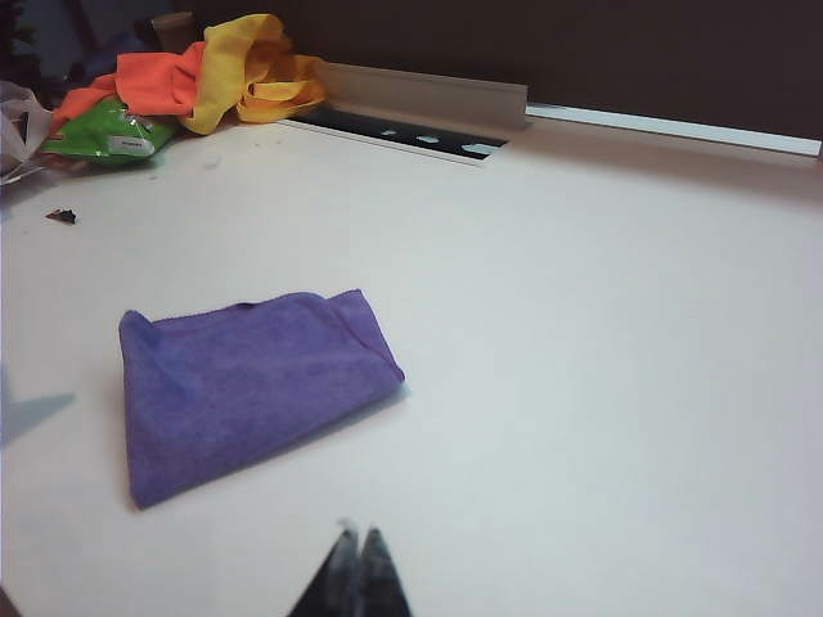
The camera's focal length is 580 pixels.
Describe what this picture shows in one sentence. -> A folded purple cloth lies on a white table in front of a dark gripper tip, with orange and yellow fabric and a green packet piled at the far left.
Is the cloth near (246,384) small enough across to fit a 9 centimeters opening? -> No
Could you estimate how far the cloth near (246,384) is from the camera? No need to be exact. Tell me briefly. -> Close to 39 centimeters.
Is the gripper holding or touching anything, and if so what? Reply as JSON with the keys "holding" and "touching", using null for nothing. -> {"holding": null, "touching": null}
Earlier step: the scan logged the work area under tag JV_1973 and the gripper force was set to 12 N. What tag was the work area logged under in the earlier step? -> The work area was logged under tag JV_1973.
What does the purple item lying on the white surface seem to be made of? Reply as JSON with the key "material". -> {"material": "soft fabric"}
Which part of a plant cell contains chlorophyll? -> The chloroplasts
